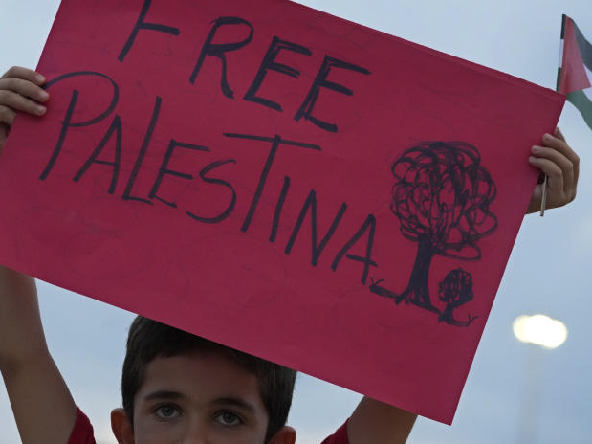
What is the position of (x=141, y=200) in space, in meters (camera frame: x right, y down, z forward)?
(-0.34, -0.05, 2.25)

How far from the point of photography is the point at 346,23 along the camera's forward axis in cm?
240

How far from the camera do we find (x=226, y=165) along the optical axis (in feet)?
7.47

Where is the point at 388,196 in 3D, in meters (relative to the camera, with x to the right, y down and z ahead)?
(0.21, -0.06, 2.31)

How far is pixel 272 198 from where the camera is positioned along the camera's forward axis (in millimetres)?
2269

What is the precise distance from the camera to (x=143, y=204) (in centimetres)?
224

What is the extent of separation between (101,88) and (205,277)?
1.63 ft

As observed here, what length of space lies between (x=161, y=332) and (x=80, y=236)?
379 mm

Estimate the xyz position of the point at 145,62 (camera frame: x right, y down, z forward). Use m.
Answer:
(-0.34, -0.37, 2.32)

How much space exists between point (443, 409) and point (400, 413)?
25 cm

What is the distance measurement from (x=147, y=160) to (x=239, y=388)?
58 cm

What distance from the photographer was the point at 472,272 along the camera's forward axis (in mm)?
2292

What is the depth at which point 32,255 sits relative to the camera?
2208mm

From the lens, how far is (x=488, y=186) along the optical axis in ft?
7.66

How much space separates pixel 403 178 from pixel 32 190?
0.83 meters

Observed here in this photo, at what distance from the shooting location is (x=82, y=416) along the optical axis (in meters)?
2.50

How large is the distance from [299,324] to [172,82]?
626 mm

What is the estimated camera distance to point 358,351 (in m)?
2.23
